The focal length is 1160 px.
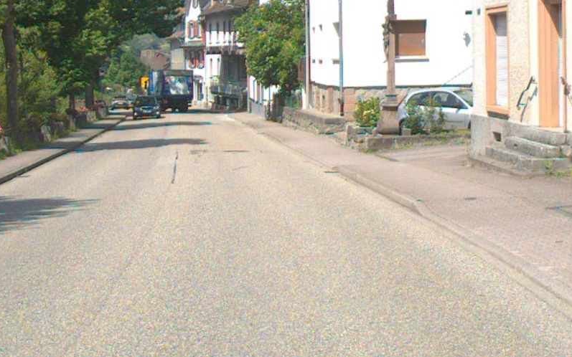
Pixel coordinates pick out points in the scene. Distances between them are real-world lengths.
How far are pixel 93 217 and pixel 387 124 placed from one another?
17.1 metres

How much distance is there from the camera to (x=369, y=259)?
36.6ft

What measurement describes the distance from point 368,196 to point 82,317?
10406mm

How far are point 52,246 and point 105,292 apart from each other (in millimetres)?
3507

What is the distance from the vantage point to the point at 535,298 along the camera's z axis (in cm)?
899

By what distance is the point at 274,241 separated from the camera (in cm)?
1250

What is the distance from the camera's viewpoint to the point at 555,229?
502 inches

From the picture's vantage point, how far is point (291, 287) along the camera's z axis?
9.52 metres

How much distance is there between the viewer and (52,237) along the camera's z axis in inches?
530

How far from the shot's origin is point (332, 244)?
40.3ft

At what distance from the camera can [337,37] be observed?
42707mm

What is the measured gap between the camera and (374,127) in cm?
3251

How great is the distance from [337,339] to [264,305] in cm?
119

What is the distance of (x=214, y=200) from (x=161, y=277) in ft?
24.6

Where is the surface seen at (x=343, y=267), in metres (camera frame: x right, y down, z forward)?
(0.53, 0.77, 10.70)

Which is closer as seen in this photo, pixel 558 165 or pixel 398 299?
pixel 398 299

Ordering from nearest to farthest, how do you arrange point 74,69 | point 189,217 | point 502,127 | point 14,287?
point 14,287 → point 189,217 → point 502,127 → point 74,69

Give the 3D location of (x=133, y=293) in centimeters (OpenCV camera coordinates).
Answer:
(-120, 86, 922)

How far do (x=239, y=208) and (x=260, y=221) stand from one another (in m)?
1.72

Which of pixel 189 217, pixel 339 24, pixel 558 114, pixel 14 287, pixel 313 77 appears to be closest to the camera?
pixel 14 287

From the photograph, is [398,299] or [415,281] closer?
[398,299]

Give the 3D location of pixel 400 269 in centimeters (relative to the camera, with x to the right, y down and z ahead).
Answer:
(103, 77, 1049)

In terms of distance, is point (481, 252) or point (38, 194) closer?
point (481, 252)
